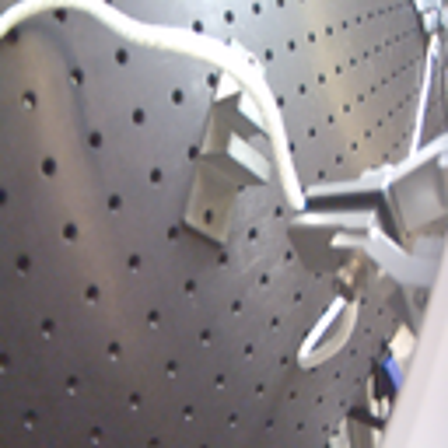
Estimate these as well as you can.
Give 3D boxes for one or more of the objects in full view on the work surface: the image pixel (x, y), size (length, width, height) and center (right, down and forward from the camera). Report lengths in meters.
1. gray metal bracket: [225, 162], [0.068, 0.030, 0.028], [0.005, -0.027, 0.194] m

